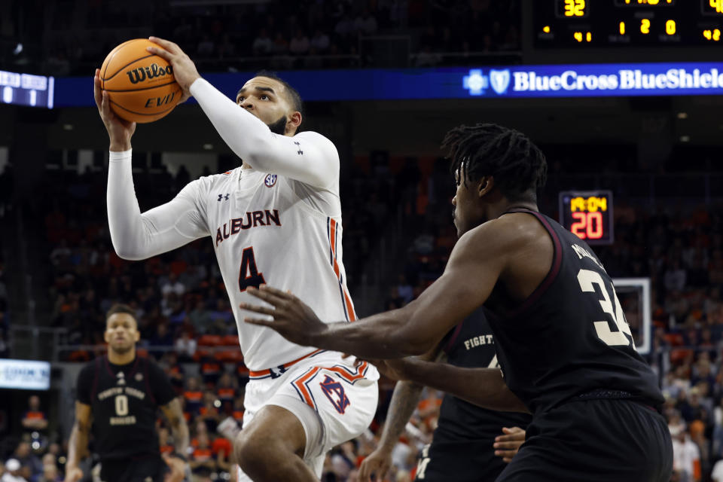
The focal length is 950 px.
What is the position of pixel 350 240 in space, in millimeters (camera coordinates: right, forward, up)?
(-234, 20438, 8)

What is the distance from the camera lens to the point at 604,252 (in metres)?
18.5

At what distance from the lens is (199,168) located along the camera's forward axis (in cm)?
2528

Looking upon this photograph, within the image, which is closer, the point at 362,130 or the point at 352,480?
the point at 352,480

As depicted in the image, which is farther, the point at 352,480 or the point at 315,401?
the point at 352,480

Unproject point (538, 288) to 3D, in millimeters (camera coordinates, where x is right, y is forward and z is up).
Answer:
(570, 3078, -152)

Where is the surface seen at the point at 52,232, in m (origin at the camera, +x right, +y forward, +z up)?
(-6.98, 21.53, 0.20)

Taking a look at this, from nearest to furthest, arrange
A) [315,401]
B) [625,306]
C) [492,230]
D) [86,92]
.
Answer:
1. [492,230]
2. [315,401]
3. [625,306]
4. [86,92]

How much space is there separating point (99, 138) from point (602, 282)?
22.4m

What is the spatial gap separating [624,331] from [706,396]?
10825 mm

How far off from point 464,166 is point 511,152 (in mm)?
179

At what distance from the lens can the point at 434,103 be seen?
20.8 metres

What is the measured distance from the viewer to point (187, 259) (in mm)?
20719

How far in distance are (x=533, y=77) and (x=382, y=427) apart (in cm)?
768

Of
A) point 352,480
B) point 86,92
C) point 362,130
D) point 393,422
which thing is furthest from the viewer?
point 362,130

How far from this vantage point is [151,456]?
24.3 ft

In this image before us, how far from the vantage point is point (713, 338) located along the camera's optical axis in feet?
49.2

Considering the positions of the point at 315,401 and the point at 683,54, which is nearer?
the point at 315,401

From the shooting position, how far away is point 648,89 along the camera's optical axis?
57.0ft

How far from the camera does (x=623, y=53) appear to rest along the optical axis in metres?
16.5

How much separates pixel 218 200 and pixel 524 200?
1741 mm

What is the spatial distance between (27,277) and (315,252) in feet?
57.7

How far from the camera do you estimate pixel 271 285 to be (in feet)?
13.6
